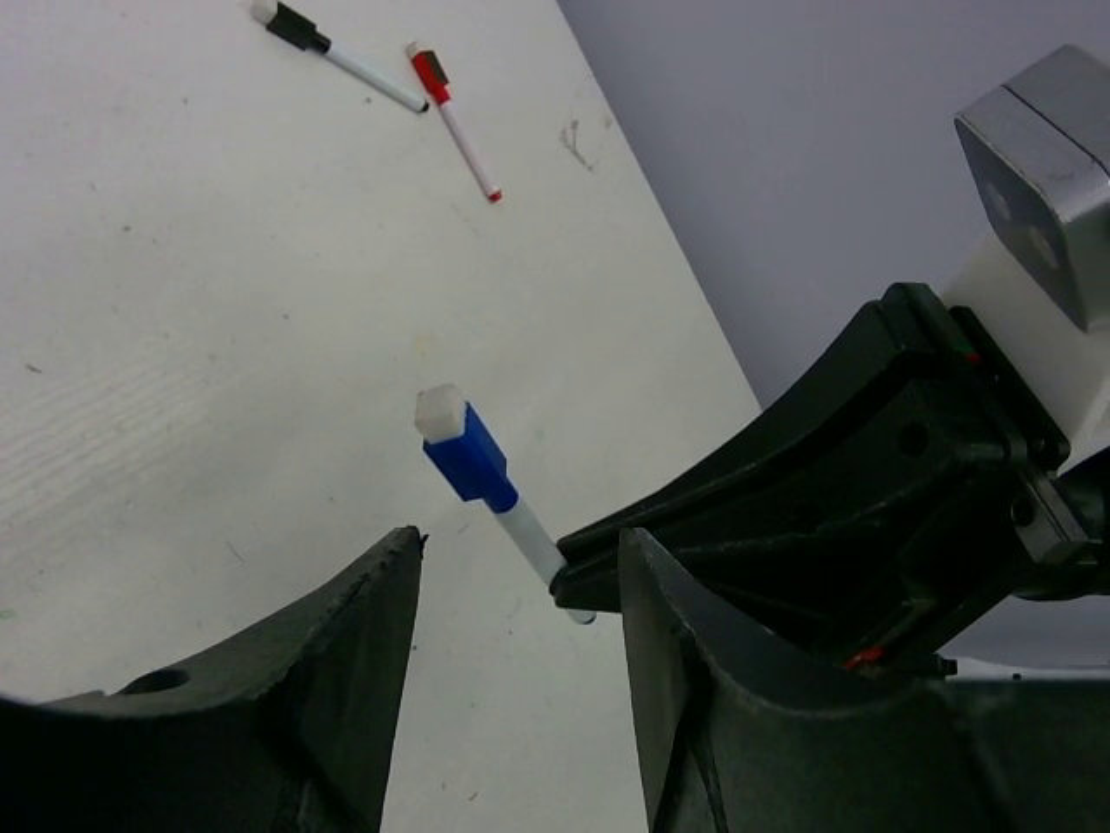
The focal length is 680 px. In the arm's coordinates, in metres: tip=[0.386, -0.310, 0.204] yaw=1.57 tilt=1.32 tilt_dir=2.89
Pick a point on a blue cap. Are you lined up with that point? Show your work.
Blue cap: at (469, 459)
Going straight down, the gripper lands at: (210, 603)
Offset right in the image ≈ -0.005 m, after correcting for the viewing angle (in raw pixels, the point is right of the landing spot)
Offset up in the image ≈ 0.019 m
Image right, in the arm's axes = (cos(yaw), sin(yaw)) = (cos(1.57), sin(1.57)) = (0.001, 1.000)
Image up, in the arm's axes = (-sin(yaw), cos(yaw)) = (-1.000, 0.001)
Move = offset right · image right + offset up · image up = -0.005 · (0.001, 1.000) + 0.019 · (-1.000, 0.001) = (-0.019, -0.005) m
Target = tip + move = (0.386, -0.310) + (-0.019, -0.005) = (0.367, -0.315) m
Length of the move = √((-0.019)² + (-0.005)²) = 0.01965 m
Lined up (within 0.02 m)? 0.01965 < 0.02, so yes
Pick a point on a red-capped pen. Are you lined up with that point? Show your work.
Red-capped pen: at (425, 65)
Going straight down, the gripper lands at: (210, 603)
Offset right in the image ≈ 0.066 m
Offset up in the image ≈ 0.345 m
Image right, in the arm's axes = (cos(yaw), sin(yaw)) = (cos(1.57), sin(1.57)) = (0.001, 1.000)
Image up, in the arm's axes = (-sin(yaw), cos(yaw)) = (-1.000, 0.001)
Move = offset right · image right + offset up · image up = 0.066 · (0.001, 1.000) + 0.345 · (-1.000, 0.001) = (-0.345, 0.066) m
Target = tip + move = (0.386, -0.310) + (-0.345, 0.066) = (0.041, -0.244) m
Length of the move = √((-0.345)² + 0.066²) = 0.351 m
Lined up (within 0.02 m)? 0.351 ≥ 0.02, so no
